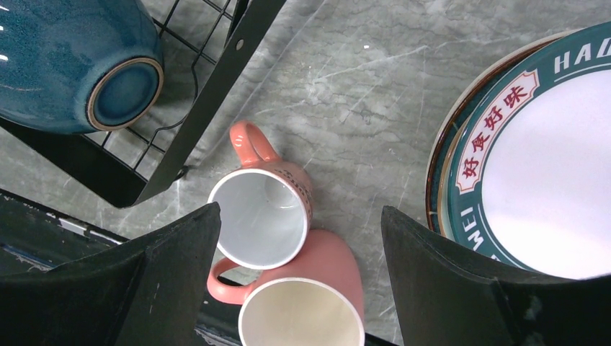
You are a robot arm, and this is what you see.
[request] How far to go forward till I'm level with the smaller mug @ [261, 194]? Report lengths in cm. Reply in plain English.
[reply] Something like 8.6 centimetres.
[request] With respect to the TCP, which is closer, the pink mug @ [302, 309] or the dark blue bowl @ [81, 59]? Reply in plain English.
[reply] Should be the pink mug.
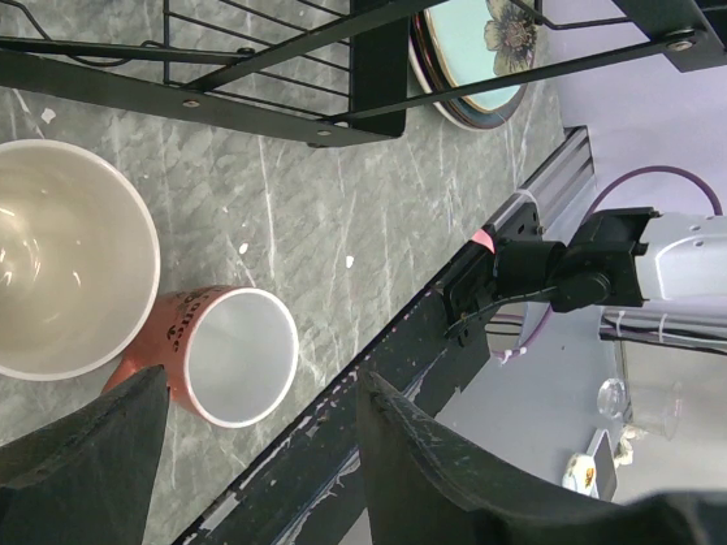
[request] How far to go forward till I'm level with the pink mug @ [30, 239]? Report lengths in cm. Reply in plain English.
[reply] Something like 12.3 centimetres.
